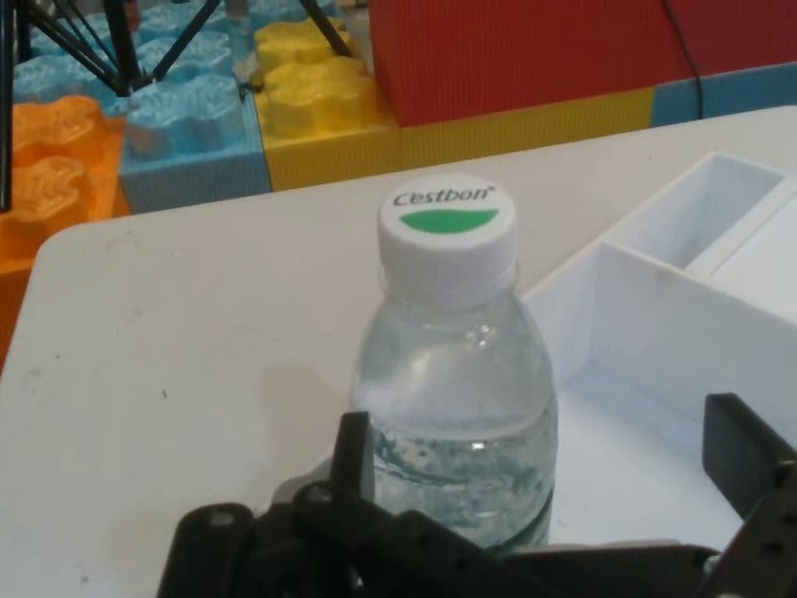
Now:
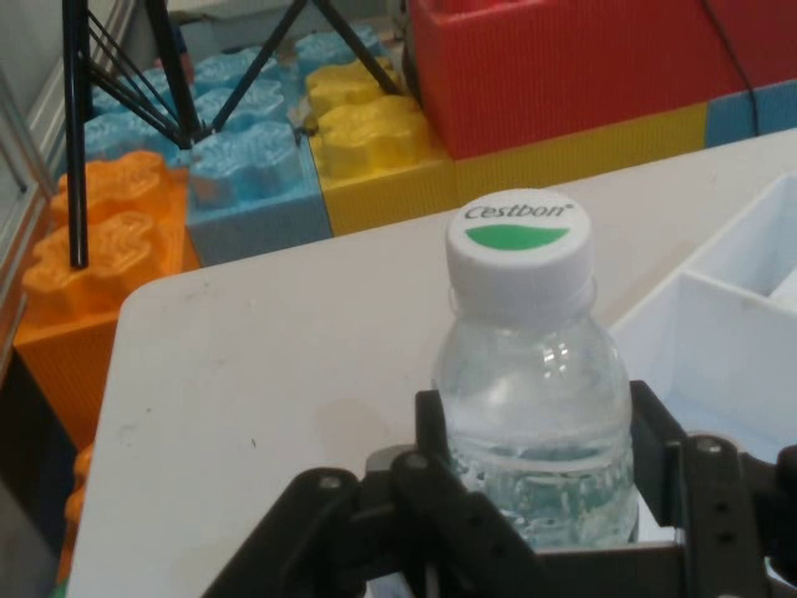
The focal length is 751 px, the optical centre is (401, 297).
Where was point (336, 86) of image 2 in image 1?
[286, 43]
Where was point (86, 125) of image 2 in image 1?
[21, 65]
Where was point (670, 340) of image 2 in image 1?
[588, 309]
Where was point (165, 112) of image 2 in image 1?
[104, 58]
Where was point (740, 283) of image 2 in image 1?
[662, 258]
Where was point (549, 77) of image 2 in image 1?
[500, 49]
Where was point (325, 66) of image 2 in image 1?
[276, 22]
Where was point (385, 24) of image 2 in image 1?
out of view
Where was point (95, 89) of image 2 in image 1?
[33, 29]
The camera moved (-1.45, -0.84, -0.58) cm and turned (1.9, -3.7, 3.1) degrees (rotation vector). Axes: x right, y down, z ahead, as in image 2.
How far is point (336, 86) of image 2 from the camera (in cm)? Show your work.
Same point in image 1: (286, 43)
Lens distortion: small
With the camera's turn undone = (286, 43) rotated by (-1.9, 3.7, -3.1) degrees = (324, 78)
Parallax in x = 324 - 336 = -12 px
Pixels from centre = 324 - 401 = -77 px
Depth = (focal length * move right - pixels from centre * move ahead) / parallax = (751 * (-1.45) - (-77) * (-0.58)) / (-12) = (-1088.95 - 44.66) / (-12) = -1133.61 / (-12) = 94.5 cm
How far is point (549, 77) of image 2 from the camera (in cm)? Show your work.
Same point in image 1: (500, 49)
Lens distortion: small
With the camera's turn undone = (500, 49) rotated by (-1.9, 3.7, -3.1) degrees = (536, 68)
Parallax in x = 536 - 549 = -13 px
Pixels from centre = 536 - 401 = 135 px
Depth = (focal length * move right - pixels from centre * move ahead) / parallax = (751 * (-1.45) - 135 * (-0.58)) / (-13) = (-1088.95 - (-78.3)) / (-13) = -1010.65 / (-13) = 77.7 cm
